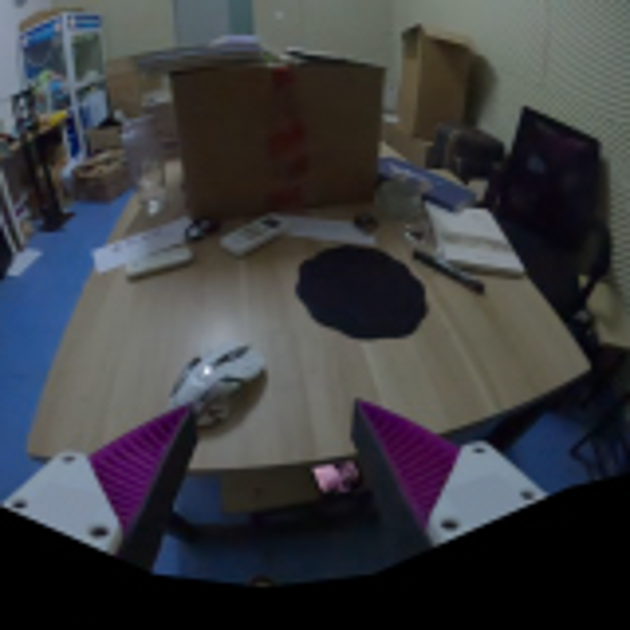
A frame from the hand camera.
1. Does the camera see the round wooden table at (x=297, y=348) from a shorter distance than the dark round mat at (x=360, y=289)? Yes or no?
Yes.
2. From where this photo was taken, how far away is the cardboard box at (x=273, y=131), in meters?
0.565 m.
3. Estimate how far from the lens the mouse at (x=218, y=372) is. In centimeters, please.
35.6 cm.
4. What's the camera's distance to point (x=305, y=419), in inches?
14.2 in.
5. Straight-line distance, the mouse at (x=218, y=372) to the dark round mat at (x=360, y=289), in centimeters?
25.8 cm.
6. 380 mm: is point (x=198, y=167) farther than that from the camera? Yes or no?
Yes.
